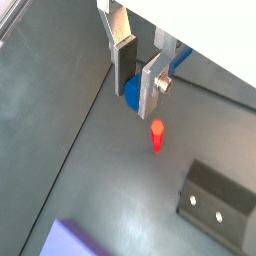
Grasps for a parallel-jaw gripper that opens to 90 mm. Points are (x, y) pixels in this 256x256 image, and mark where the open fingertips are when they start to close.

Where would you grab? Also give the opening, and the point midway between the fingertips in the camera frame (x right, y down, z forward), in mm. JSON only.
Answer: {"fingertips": [[146, 134], [168, 136]], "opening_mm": 43, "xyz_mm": [62, 9, 304]}

